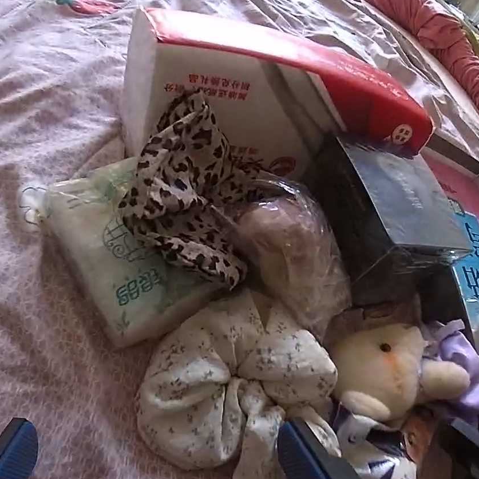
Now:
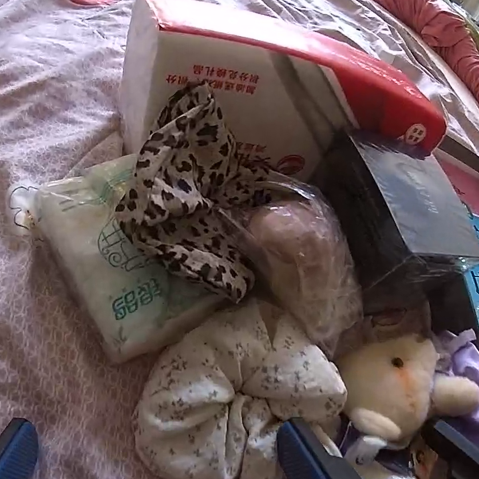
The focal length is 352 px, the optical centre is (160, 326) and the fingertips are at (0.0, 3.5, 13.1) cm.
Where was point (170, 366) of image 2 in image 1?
[169, 350]
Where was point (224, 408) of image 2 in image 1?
[221, 389]
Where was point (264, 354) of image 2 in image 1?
[257, 337]
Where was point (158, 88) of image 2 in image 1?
[157, 96]
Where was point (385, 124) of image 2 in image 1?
[372, 126]
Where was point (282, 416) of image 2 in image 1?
[277, 397]
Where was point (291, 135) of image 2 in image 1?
[281, 138]
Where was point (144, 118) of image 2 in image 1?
[144, 124]
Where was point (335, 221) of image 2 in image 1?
[320, 215]
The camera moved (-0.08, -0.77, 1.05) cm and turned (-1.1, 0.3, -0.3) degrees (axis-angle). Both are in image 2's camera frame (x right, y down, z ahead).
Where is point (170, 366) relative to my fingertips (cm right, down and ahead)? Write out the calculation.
In image 1: (169, 350)
Lens distortion: small
Corrected for the turn = (169, 350) rotated by (1.1, -0.3, 0.3) degrees = (167, 343)
Shift in y = 343 − 366 = -23 px
Pixels from centre = 343 − 326 = 17 px
Depth = (focal length × move down − pixels from centre × move ahead) ÷ shift = (352 × (-0.77) − 17 × 1.05) ÷ (-23) = (-271.04 − 17.85) ÷ (-23) = -288.89 ÷ (-23) = 12.6 cm
Right of the camera = (x − centre x) × depth ÷ focal length = (170 − 160) × 12.6 ÷ 352 = 0.4 cm
Down from the camera = (y − centre y) × depth ÷ focal length = (366 − 326) × 12.6 ÷ 352 = 1.4 cm
From the fingertips = (right, down, depth) − fingertips = (0.4, 1.4, 12.6) − (0.0, 3.5, 13.1) = (0.4, -2.1, -0.5) cm
Between the fingers? no
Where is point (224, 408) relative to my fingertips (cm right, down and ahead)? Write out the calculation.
In image 1: (221, 389)
Lens distortion: small
Corrected for the turn = (221, 389) rotated by (1.1, -0.3, 0.3) degrees = (219, 382)
Shift in y = 382 − 408 = -26 px
Pixels from centre = 382 − 326 = 56 px
Depth = (focal length × move down − pixels from centre × move ahead) ÷ shift = (352 × (-0.77) − 56 × 1.05) ÷ (-26) = (-271.04 − 58.8) ÷ (-26) = -329.84 ÷ (-26) = 12.7 cm
Right of the camera = (x − centre x) × depth ÷ focal length = (224 − 160) × 12.7 ÷ 352 = 2.3 cm
Down from the camera = (y − centre y) × depth ÷ focal length = (408 − 326) × 12.7 ÷ 352 = 3.0 cm
From the fingertips = (right, down, depth) − fingertips = (2.3, 3.0, 12.7) − (0.0, 3.5, 13.1) = (2.3, -0.5, -0.4) cm
Between the fingers? maybe
